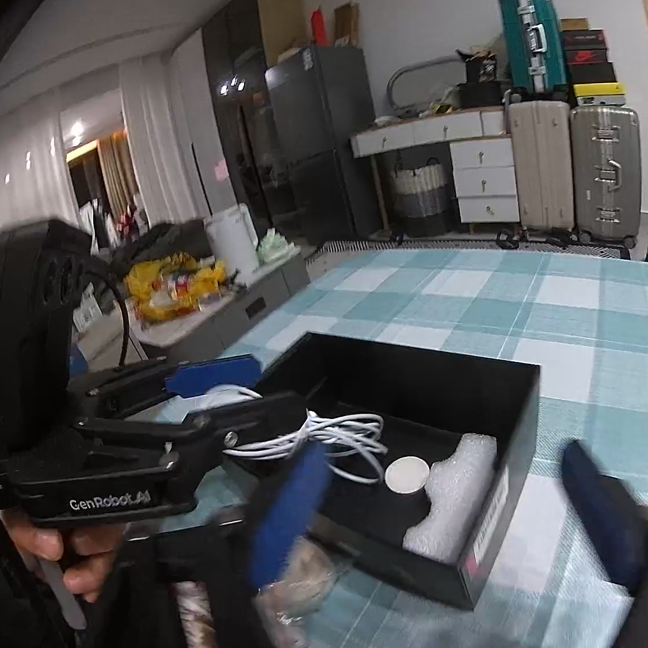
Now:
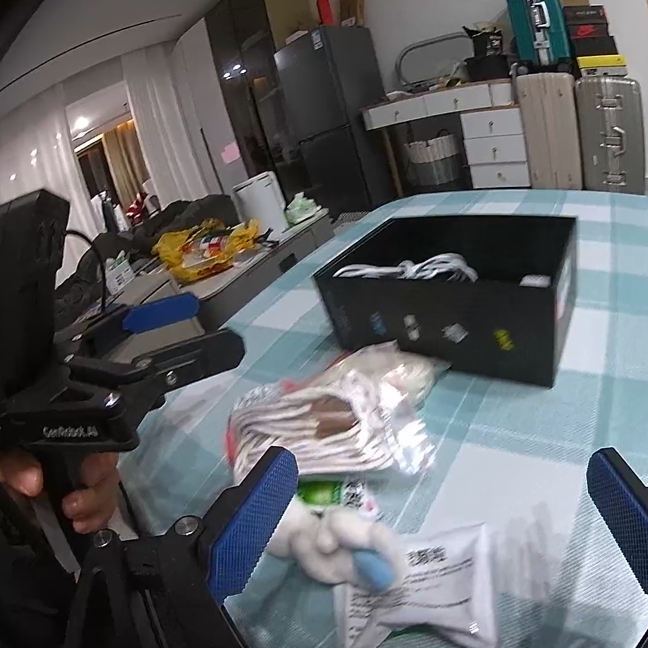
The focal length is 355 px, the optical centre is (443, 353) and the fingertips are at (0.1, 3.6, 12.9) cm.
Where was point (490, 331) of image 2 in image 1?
[388, 564]
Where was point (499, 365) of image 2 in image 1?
[406, 582]
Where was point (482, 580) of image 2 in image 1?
out of view
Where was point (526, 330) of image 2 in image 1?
[428, 578]
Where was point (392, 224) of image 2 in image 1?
[308, 341]
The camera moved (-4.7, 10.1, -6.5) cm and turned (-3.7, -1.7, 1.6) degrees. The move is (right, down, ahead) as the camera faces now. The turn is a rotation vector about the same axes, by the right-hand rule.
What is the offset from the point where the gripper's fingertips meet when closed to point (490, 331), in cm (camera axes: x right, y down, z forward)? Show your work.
Same point in image 1: (388, 564)
Lens distortion: too large to triangulate
Depth by eye ≈ 21.1 cm
Right of the camera = (x - centre x) * depth / focal length = (490 - 443) * 21.1 / 355 = 2.8 cm
Down from the camera = (y - centre y) * depth / focal length = (331 - 353) * 21.1 / 355 = -1.3 cm
From the fingertips = (right, down, depth) - fingertips = (2.8, -1.3, 21.1) - (0.1, 3.6, 12.9) = (2.7, -4.9, 8.2) cm
Would the fingertips close on that exact spot? no
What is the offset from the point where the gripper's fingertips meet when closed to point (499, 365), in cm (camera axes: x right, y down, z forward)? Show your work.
Same point in image 1: (406, 582)
Lens distortion: too large to triangulate
Depth by eye ≈ 22.5 cm
Right of the camera = (x - centre x) * depth / focal length = (499 - 443) * 22.5 / 355 = 3.5 cm
Down from the camera = (y - centre y) * depth / focal length = (365 - 353) * 22.5 / 355 = 0.8 cm
From the fingertips = (right, down, depth) - fingertips = (3.5, 0.8, 22.5) - (0.1, 3.6, 12.9) = (3.4, -2.8, 9.6) cm
Would the fingertips close on that exact spot? no
